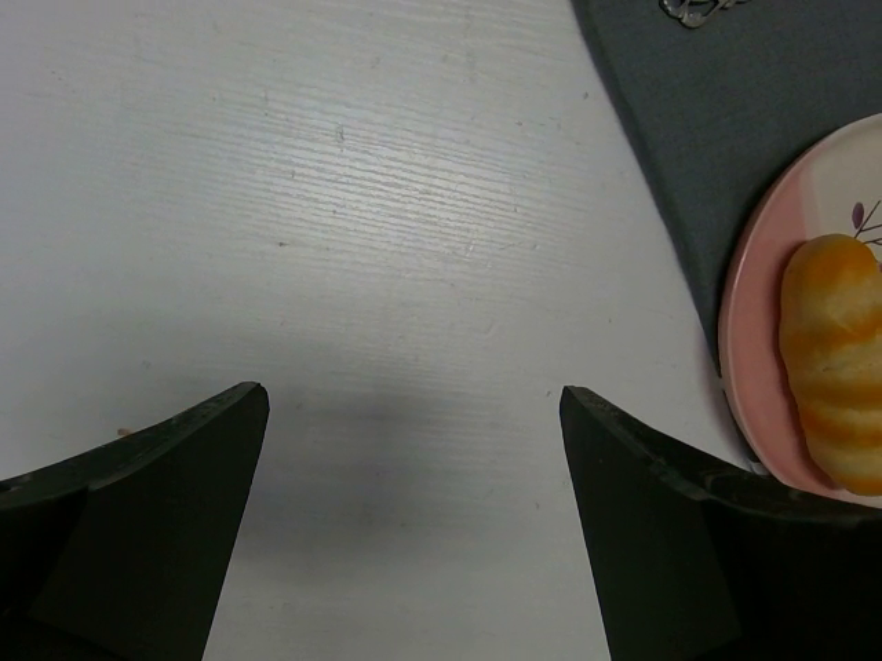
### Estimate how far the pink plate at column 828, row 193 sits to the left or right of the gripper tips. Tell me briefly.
7.9 in to the right, roughly.

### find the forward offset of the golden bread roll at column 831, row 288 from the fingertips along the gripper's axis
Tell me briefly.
Close to 3.4 in.

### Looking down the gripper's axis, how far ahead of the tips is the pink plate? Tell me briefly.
About 5.6 in, forward only.

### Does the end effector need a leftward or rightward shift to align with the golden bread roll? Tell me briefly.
Right, judging by the image.

